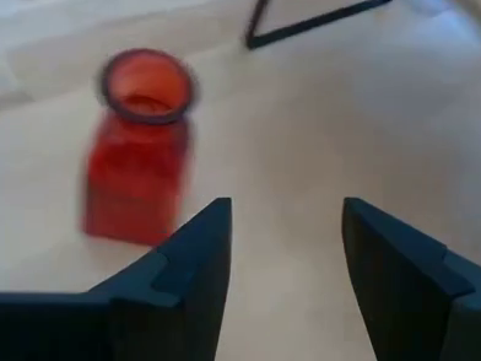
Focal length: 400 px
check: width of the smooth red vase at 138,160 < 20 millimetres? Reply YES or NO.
NO.
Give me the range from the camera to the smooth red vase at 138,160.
180 millimetres.
